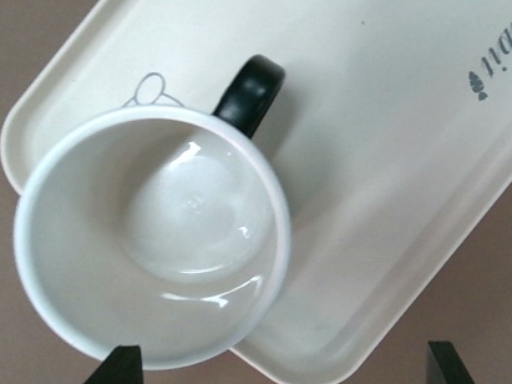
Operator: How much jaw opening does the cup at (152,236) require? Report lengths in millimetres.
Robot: Roughly 96 millimetres.
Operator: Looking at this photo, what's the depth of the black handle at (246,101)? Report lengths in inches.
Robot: Around 7 inches.
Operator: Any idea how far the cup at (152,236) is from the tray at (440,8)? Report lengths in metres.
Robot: Just about 0.20 metres.
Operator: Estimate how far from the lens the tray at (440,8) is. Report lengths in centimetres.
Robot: It's about 26 centimetres away.
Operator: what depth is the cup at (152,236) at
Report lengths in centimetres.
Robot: 25 centimetres from the camera.
